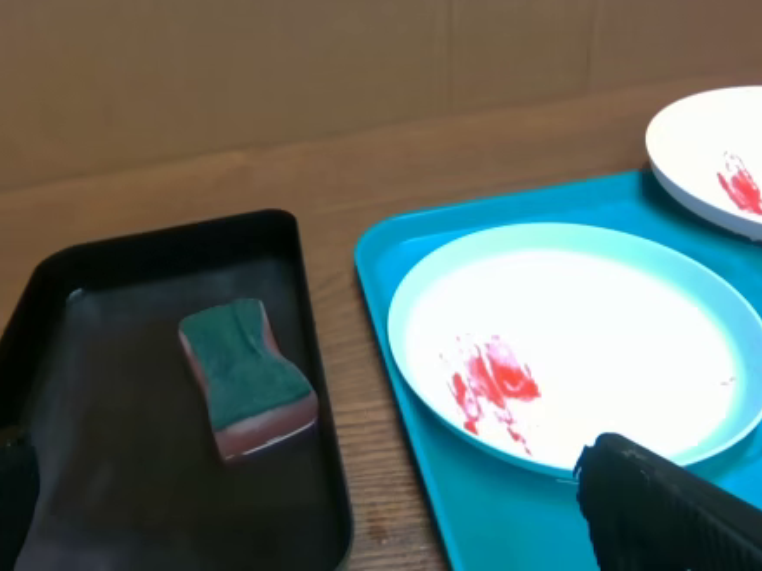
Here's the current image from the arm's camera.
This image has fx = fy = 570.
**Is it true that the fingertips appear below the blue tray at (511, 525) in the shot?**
Nope

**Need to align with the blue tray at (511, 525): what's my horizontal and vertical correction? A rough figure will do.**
9 centimeters right, 13 centimeters down

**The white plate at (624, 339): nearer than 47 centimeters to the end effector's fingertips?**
Yep

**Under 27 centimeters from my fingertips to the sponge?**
Yep

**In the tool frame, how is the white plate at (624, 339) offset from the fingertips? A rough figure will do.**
17 centimeters right, 10 centimeters down, 19 centimeters forward

